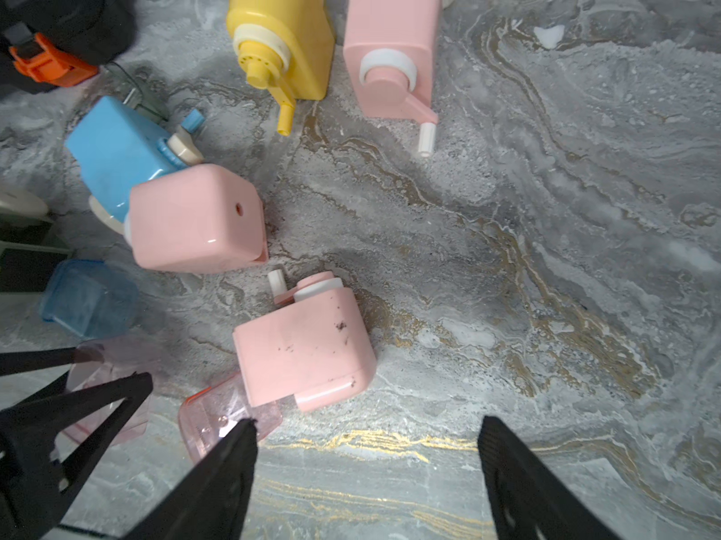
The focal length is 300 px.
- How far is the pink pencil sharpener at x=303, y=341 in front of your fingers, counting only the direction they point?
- roughly 3.3 inches
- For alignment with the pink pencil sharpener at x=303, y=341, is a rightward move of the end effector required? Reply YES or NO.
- NO
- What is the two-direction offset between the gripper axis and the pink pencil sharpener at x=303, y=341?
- left by 1.7 inches and down by 1.4 inches
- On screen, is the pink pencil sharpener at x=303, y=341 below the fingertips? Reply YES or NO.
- NO
